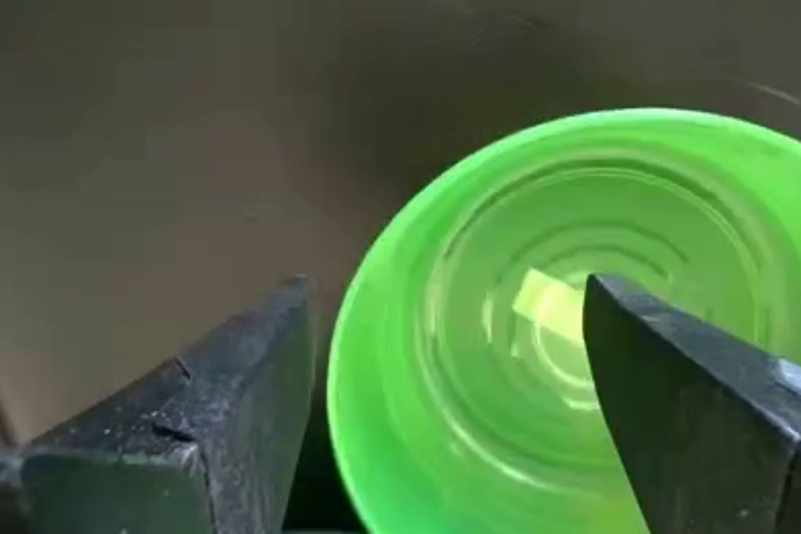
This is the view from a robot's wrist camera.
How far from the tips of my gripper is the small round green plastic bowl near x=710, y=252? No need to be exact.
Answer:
8 cm
